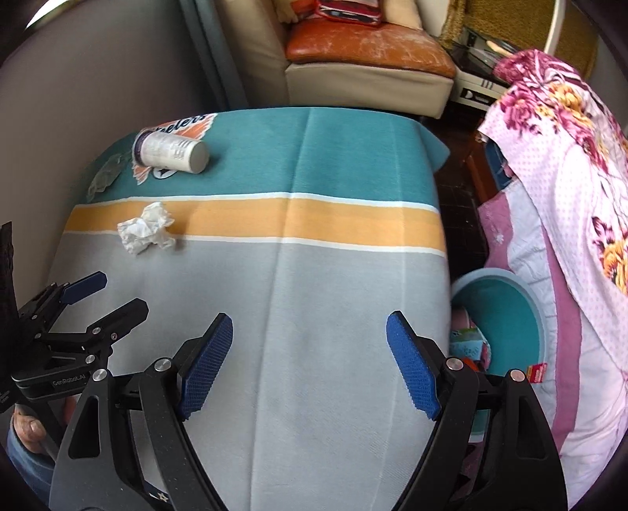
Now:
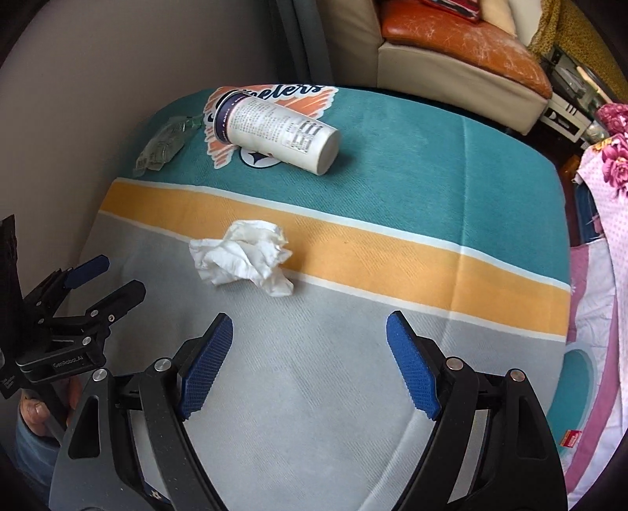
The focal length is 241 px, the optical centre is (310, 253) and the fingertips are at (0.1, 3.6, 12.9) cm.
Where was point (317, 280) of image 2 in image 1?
[193, 236]
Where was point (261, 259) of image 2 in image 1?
[155, 225]
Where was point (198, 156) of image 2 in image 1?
[128, 179]
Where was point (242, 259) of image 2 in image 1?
[143, 225]
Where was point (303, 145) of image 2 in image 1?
[180, 155]
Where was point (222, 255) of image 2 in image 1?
[133, 226]
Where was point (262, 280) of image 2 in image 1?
[154, 235]
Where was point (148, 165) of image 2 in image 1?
[96, 190]
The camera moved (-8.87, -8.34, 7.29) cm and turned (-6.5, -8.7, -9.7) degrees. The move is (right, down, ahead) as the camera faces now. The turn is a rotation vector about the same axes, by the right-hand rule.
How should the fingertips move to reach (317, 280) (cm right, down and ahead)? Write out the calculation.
In image 1: (193, 236)
Lens distortion: small
With the camera's turn undone = (193, 236) rotated by (6.5, 8.7, 9.7) degrees = (240, 194)
Shift in y = 194 − 280 = -86 px
Pixels from centre = 194 − 253 = -59 px
Depth = (focal length × move down − pixels from centre × move ahead) / shift = (241 × (-8.34) − (-59) × 7.29) / (-86) = (-2009.94 − (-430.11)) / (-86) = -1579.83 / (-86) = 18.4 cm
Right of the camera = (x − centre x) × depth / focal length = (317 − 310) × 18.4 / 241 = 0.5 cm
Down from the camera = (y − centre y) × depth / focal length = (280 − 253) × 18.4 / 241 = 2.1 cm
From the fingertips = (right, down, depth) − fingertips = (0.5, 2.1, 18.4) − (0.1, 3.6, 12.9) = (0.4, -1.5, 5.5) cm
Between the fingers? no
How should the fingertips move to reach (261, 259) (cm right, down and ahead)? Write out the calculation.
In image 1: (155, 225)
Lens distortion: too large to triangulate
Estimated depth ≈ 15.9 cm
Right of the camera = (x − centre x) × depth / focal length = (261 − 310) × 15.9 / 241 = -3.2 cm
Down from the camera = (y − centre y) × depth / focal length = (259 − 253) × 15.9 / 241 = 0.4 cm
From the fingertips = (right, down, depth) − fingertips = (-3.2, 0.4, 15.9) − (0.1, 3.6, 12.9) = (-3.3, -3.2, 3.0) cm
Between the fingers? no
